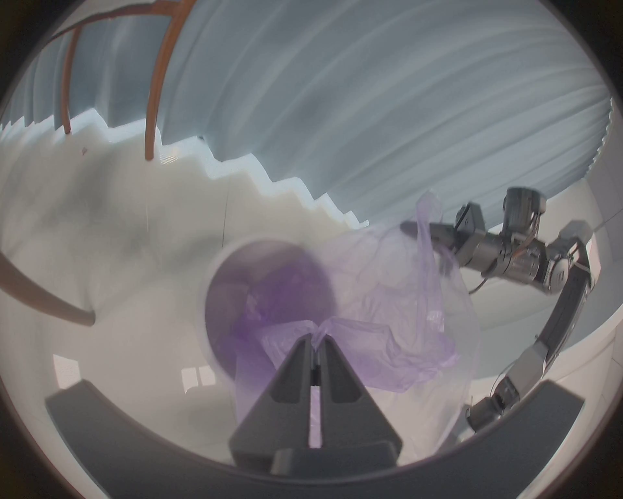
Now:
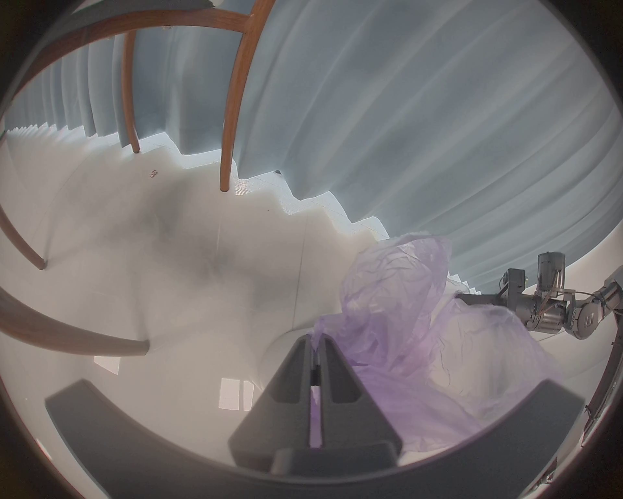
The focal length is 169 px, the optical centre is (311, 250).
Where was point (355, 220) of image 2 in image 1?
[276, 180]
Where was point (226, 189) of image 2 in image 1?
[150, 158]
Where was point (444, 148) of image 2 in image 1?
[353, 112]
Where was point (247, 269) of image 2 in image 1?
[175, 231]
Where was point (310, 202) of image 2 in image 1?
[232, 165]
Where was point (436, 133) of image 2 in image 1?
[347, 99]
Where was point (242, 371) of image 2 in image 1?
[182, 329]
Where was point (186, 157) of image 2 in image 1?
[112, 130]
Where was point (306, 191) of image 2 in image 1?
[228, 154]
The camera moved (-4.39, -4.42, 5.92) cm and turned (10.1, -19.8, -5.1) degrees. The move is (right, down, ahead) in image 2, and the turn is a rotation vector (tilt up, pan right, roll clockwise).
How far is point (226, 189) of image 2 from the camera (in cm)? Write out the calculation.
In image 1: (150, 158)
Lens distortion: too large to triangulate
Depth by eye ~ 42.9 cm
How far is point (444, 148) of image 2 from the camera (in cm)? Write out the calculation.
In image 1: (353, 112)
Lens distortion: too large to triangulate
Depth by eye ~ 28.6 cm
